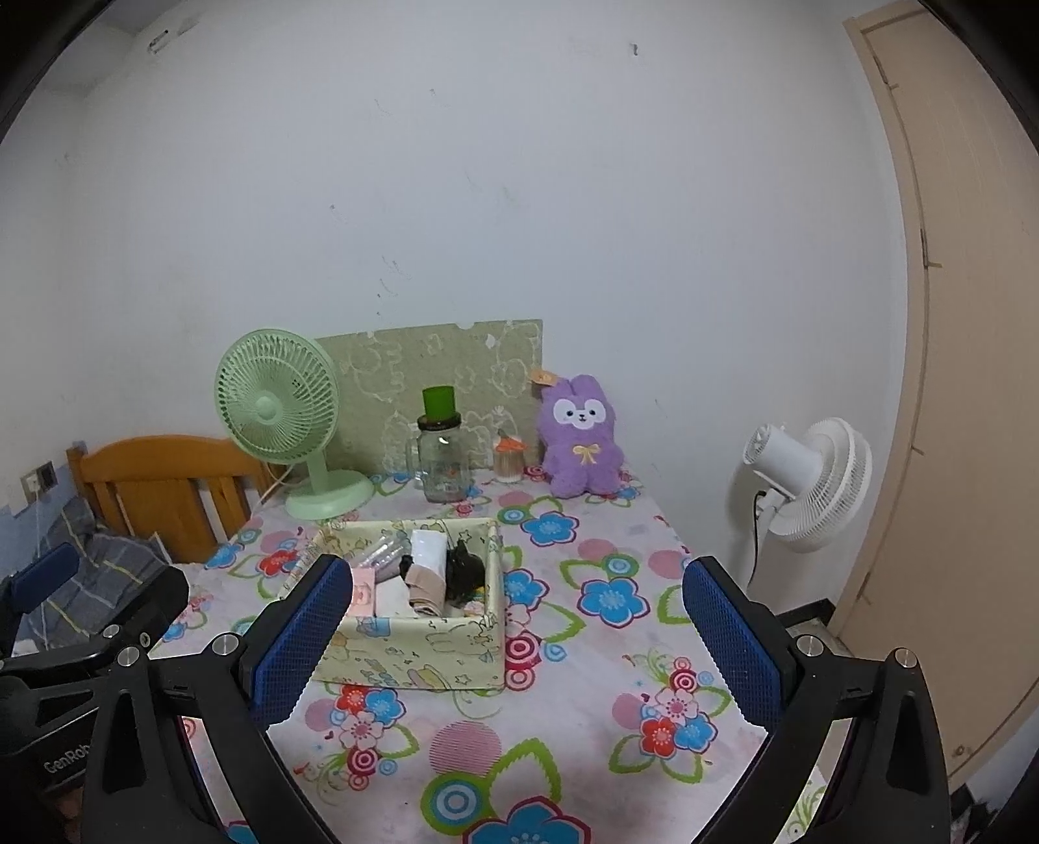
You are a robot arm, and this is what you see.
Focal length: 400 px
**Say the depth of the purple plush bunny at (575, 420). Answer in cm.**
66.2

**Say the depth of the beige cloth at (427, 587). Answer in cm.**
29.4

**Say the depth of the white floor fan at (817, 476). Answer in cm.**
61.0

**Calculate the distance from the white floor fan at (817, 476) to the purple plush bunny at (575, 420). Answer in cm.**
49.4

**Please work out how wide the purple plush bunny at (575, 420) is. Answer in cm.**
11.8

